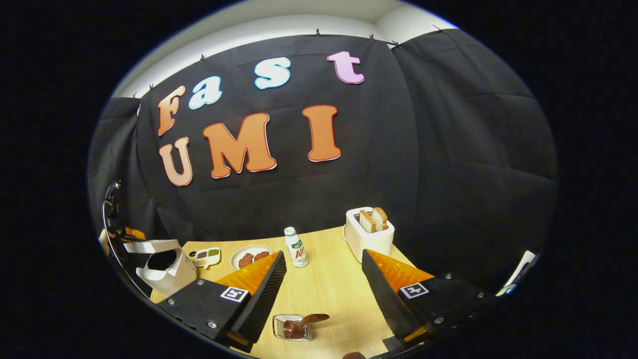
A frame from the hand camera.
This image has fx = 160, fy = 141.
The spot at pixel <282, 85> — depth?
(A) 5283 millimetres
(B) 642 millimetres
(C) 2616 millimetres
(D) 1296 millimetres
B
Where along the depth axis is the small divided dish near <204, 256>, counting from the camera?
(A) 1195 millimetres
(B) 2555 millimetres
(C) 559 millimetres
C
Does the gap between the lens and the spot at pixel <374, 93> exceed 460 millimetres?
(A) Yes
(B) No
A
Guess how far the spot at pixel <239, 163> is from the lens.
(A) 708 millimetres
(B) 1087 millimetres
A
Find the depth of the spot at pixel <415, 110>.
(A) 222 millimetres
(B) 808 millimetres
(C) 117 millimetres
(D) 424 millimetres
B
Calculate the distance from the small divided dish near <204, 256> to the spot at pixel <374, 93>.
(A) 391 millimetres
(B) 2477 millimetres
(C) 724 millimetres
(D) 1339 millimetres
D
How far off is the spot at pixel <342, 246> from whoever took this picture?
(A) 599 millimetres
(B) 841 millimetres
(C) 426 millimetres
A
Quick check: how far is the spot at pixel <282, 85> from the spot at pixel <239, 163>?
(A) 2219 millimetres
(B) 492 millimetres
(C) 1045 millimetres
B
